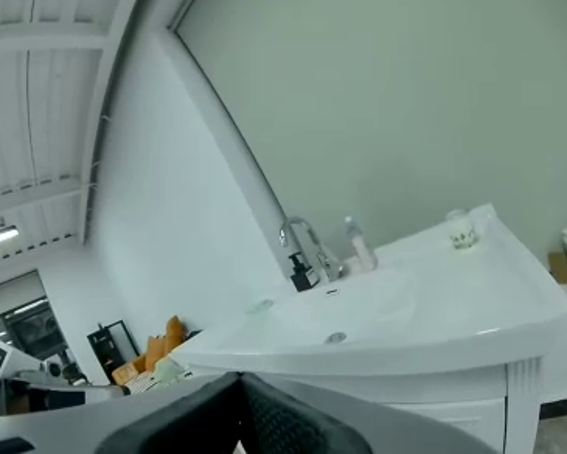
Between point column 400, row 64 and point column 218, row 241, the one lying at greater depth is point column 218, row 241.
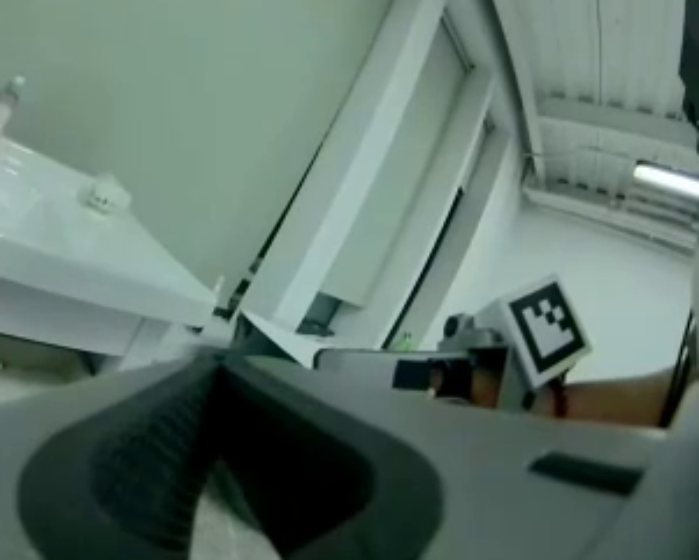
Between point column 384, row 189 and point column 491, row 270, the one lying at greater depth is point column 491, row 270.
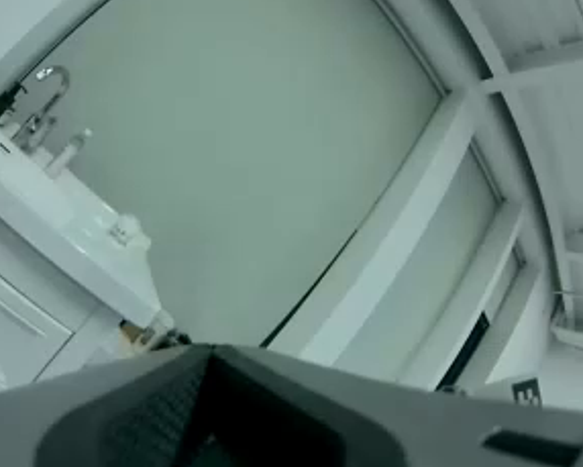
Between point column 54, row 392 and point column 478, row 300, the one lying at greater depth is point column 478, row 300.
